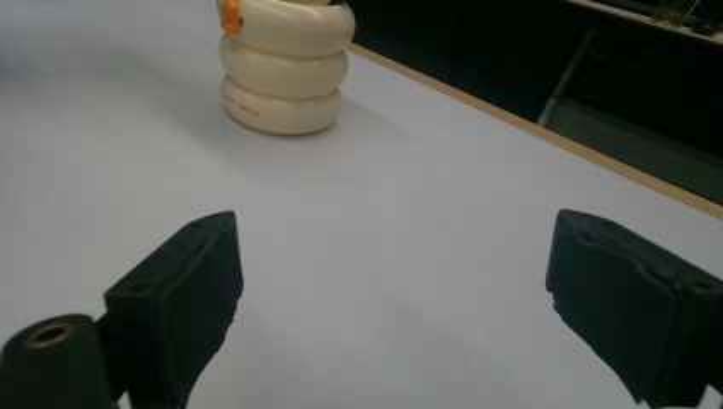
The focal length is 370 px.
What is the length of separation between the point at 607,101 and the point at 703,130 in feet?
1.064

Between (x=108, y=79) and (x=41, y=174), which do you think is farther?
(x=108, y=79)

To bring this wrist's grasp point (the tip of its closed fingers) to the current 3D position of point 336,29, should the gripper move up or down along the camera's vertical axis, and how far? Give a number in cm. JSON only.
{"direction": "up", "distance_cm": 13.1}

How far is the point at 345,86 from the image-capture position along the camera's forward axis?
42.5 cm

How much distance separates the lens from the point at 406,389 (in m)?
0.163

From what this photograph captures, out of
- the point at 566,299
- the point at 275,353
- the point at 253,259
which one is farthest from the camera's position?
the point at 253,259

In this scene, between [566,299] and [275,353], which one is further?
[275,353]

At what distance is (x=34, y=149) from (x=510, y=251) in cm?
31.7

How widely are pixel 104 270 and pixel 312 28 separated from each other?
0.632 feet

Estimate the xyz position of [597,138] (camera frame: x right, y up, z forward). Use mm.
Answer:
(981, 271, 1525)

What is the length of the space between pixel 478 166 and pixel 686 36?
0.910 meters

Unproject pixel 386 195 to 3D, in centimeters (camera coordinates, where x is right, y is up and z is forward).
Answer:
(1.9, 0.7, 27.3)

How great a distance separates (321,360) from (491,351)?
8.7cm

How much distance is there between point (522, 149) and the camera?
384 mm

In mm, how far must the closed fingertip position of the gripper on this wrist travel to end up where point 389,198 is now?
160

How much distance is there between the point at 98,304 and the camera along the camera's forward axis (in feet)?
0.535

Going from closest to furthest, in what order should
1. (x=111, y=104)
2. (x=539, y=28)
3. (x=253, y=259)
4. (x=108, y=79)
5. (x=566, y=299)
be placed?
(x=566, y=299) → (x=253, y=259) → (x=111, y=104) → (x=108, y=79) → (x=539, y=28)

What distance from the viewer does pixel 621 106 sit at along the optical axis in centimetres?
143.1

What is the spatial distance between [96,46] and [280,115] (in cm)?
23.5

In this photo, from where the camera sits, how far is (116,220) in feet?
0.663

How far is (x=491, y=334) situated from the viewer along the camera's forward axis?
195mm

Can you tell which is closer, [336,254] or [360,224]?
[336,254]

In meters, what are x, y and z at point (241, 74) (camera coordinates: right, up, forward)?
(-0.089, 0.097, 0.275)

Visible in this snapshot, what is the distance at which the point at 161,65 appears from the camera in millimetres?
366

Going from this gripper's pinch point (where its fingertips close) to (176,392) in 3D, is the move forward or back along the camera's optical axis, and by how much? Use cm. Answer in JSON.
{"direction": "back", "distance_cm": 4.9}

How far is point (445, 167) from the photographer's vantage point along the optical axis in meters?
0.322

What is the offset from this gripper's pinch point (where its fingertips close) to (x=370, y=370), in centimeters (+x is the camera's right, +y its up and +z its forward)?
(-0.4, -6.8, 5.4)
